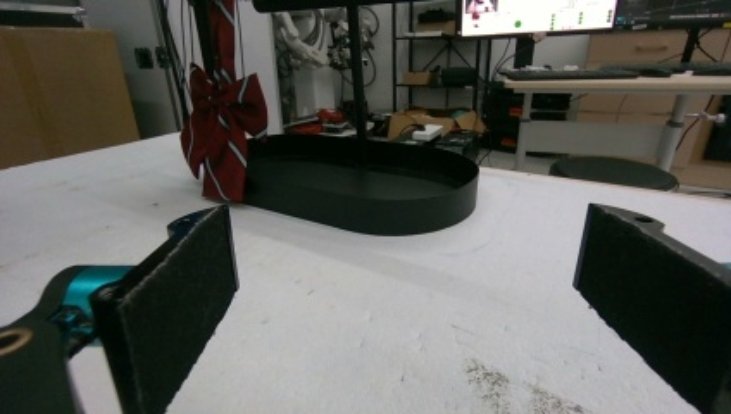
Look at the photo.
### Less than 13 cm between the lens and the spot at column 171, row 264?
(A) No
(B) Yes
B

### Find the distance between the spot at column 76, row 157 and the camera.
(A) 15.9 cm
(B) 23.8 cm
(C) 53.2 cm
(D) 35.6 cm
C

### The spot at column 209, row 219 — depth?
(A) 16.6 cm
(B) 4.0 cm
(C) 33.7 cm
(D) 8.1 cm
D

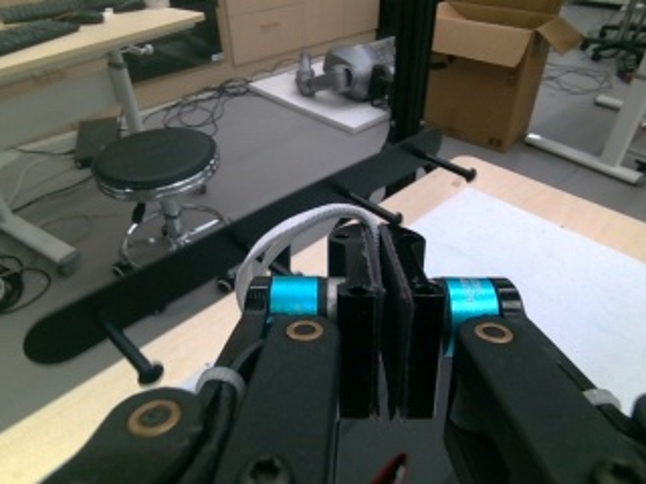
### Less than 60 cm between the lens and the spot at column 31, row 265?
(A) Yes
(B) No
B

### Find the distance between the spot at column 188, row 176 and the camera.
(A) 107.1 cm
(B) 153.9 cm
A

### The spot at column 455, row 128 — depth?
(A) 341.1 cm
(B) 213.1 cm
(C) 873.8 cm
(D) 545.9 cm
B

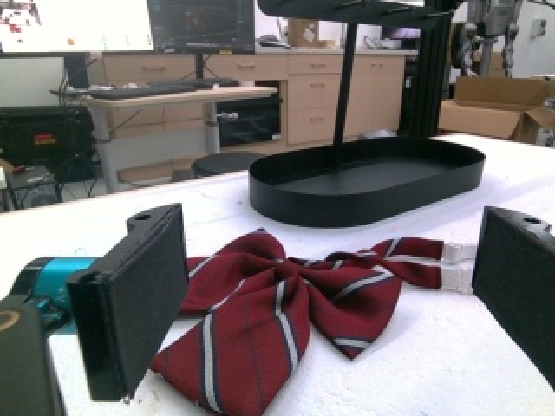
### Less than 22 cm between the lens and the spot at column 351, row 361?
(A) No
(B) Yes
B

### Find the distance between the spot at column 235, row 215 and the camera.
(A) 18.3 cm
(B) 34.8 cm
B

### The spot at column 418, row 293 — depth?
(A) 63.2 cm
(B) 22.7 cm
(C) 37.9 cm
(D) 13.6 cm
B

